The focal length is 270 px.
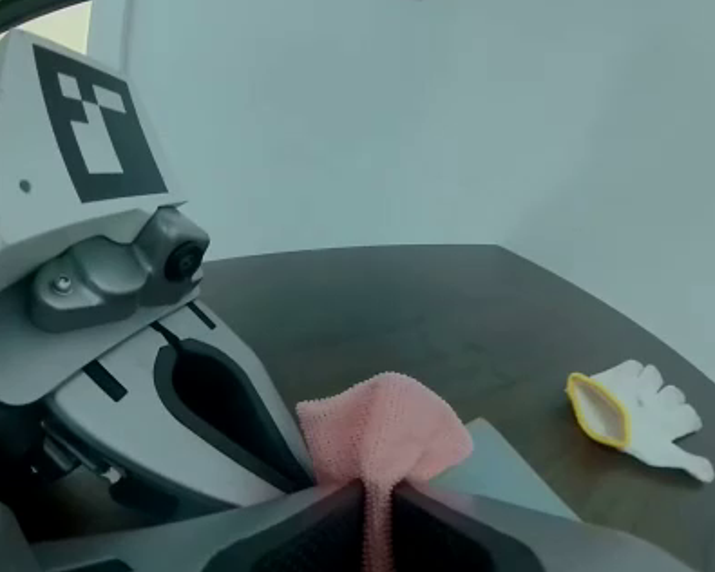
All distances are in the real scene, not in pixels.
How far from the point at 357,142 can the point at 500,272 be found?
1.223ft

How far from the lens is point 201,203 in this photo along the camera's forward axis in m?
0.45

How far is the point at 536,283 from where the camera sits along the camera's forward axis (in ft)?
1.50

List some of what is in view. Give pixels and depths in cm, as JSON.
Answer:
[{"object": "pink cloth", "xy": [381, 424], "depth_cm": 10.4}]

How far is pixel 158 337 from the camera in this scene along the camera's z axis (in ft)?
0.31

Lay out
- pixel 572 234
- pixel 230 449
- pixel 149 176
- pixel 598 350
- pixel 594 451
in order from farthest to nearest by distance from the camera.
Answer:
pixel 572 234
pixel 598 350
pixel 594 451
pixel 149 176
pixel 230 449

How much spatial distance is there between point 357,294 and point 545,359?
0.24 metres

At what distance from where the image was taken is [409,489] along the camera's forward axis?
0.08 meters

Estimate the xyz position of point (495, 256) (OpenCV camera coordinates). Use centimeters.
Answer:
(30.5, -7.5, 58.1)

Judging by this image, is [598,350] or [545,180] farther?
[545,180]

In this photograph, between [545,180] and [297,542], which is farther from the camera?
[545,180]

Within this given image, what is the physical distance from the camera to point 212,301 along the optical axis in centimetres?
32.3

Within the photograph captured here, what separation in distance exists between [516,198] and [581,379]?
0.57m

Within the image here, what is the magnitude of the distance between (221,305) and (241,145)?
0.32 meters

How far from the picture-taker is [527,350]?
263mm

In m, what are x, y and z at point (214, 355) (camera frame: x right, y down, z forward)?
(-0.065, 0.029, 0.113)

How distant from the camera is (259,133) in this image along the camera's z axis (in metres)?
0.48

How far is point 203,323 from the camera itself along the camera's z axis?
0.12 metres
